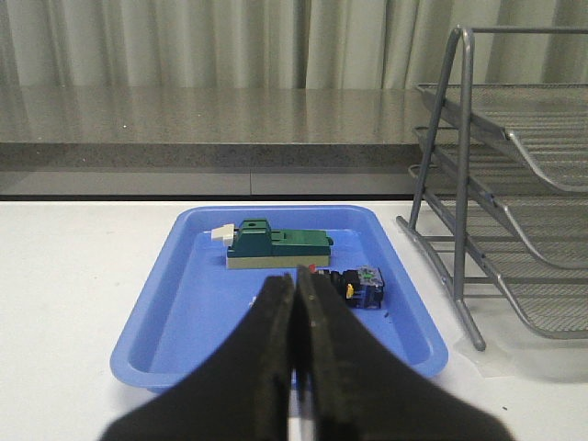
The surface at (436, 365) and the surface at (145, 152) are 53.0 centimeters apart.
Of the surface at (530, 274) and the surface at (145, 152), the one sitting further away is the surface at (145, 152).
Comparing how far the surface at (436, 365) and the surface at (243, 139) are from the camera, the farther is the surface at (243, 139).
